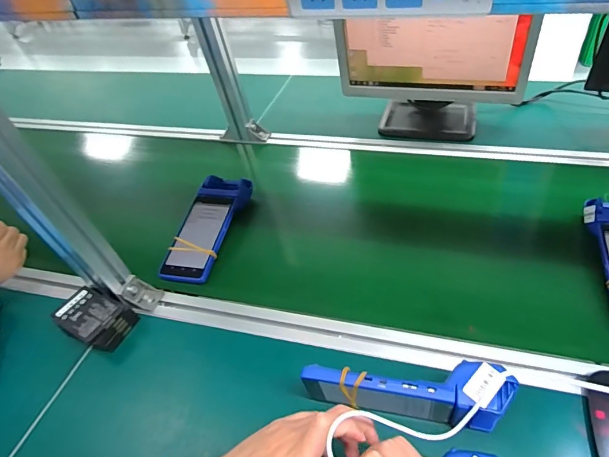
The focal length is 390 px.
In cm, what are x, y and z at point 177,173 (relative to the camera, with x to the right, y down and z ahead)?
(-34.9, -15.8, 116.2)

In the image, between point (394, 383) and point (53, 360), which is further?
point (53, 360)

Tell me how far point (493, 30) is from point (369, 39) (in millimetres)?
231

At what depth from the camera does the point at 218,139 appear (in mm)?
954

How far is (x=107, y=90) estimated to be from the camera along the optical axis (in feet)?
4.596

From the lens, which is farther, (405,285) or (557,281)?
(405,285)

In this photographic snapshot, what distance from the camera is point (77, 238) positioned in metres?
0.591

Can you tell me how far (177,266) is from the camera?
660mm

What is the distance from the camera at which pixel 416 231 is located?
3.176 feet

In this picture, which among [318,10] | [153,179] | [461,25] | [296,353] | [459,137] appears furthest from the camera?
[153,179]

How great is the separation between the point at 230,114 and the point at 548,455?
2.660ft

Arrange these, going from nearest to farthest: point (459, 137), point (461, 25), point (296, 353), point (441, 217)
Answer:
point (296, 353) → point (461, 25) → point (459, 137) → point (441, 217)

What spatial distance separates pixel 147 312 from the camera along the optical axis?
2.071ft

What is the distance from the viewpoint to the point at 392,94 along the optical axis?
0.826 metres

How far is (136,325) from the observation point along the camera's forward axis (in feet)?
2.019

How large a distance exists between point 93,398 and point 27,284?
0.291m

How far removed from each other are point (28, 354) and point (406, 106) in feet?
2.701

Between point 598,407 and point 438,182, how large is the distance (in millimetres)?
596

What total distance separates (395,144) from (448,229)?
0.268 m

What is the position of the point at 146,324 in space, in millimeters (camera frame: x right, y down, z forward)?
(-224, 138, 614)

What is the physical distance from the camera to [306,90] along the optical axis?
3.424ft

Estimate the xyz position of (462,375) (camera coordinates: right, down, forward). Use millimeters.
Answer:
(164, 151, 392)

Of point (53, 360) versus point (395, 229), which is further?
point (395, 229)
